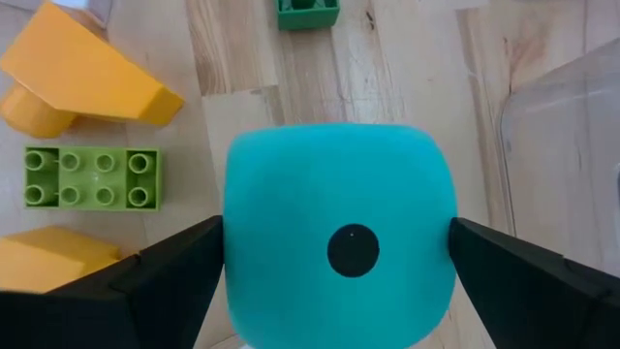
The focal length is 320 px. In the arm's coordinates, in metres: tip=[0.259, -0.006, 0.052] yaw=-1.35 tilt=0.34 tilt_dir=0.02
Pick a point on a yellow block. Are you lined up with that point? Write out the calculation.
Yellow block: pixel (59, 61)
Spot straight below the gripper: (341, 228)
Offset right in the image ≈ -0.121 m
Offset up in the image ≈ 0.068 m
Image right, in the arm's axes = (cos(yaw), sin(yaw)) = (cos(-1.35), sin(-1.35)) = (0.219, -0.976)
Image up, in the arm's axes = (-sin(yaw), cos(yaw)) = (0.976, 0.219)
Move = offset right × image right + offset up × image up = -0.121 × (0.219, -0.976) + 0.068 × (0.976, 0.219) = (0.040, 0.133) m
Goal = tip + move = (0.259, -0.006) + (0.040, 0.133) = (0.299, 0.127) m
Length of the move = √(0.040² + 0.133²) = 0.139 m
Lined up (within 0.02 m)? 0.139 ≥ 0.02, so no
